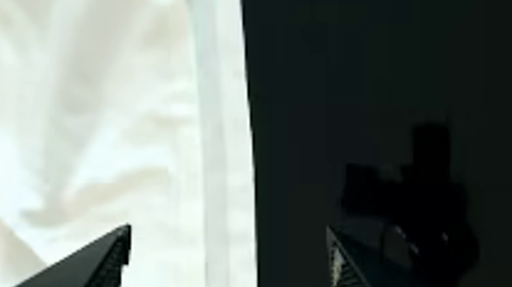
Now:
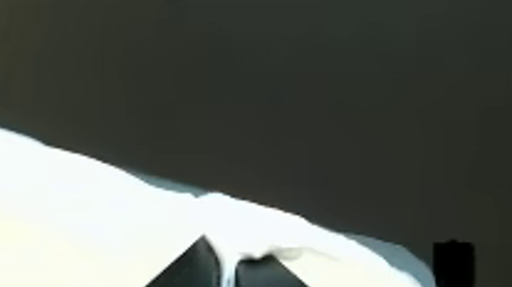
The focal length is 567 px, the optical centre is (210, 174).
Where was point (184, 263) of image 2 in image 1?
on the gripper
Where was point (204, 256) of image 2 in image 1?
on the gripper
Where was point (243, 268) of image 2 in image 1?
on the gripper
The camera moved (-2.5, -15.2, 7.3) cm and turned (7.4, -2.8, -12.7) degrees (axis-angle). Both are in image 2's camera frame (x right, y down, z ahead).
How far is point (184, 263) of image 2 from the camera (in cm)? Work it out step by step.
Match in image 1: it moves with the camera, so can't triangulate
Depth: about 13.7 cm
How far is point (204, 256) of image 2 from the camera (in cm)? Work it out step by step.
Match in image 1: it moves with the camera, so can't triangulate
Depth: about 14.2 cm
